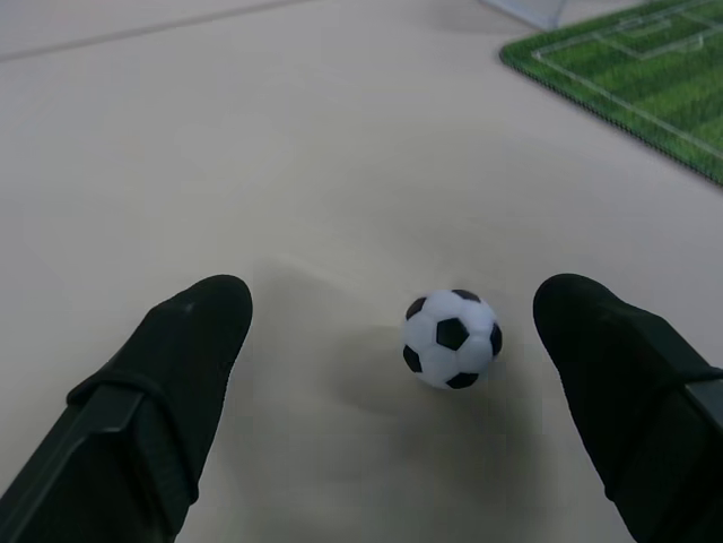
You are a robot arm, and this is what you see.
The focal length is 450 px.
the ball @ (453, 334) width (real): 2.1cm
